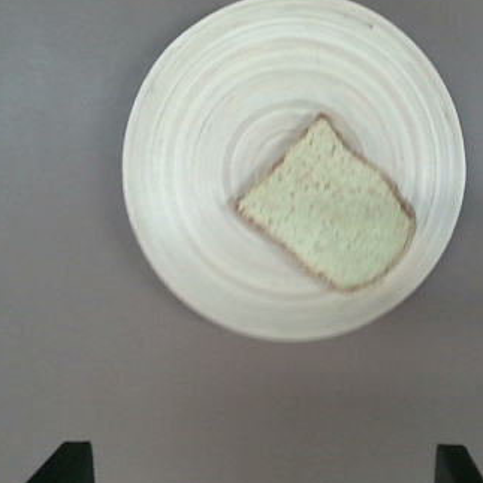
Compared with the spot now at the image centre, does the bread at (323, 204) slip out of the picture earlier or later when the camera turns left?
[A] later
[B] earlier
Answer: [B]
For the shortest reach from an image edge to the bread at (323, 204), should the arm enter from the left or right edge?
[A] right
[B] left
Answer: [A]
